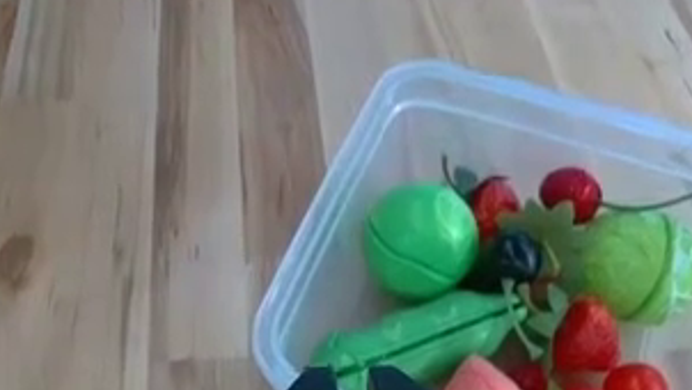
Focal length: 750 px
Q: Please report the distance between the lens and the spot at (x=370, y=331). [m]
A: 0.325 m.
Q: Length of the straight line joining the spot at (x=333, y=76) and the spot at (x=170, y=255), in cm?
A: 16.4 cm.
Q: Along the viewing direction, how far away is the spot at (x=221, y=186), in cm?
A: 41.4 cm.
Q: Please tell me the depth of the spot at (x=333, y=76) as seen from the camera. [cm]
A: 47.8 cm.
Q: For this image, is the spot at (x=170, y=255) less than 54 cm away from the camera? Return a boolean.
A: True
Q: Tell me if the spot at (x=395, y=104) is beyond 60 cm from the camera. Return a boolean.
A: False
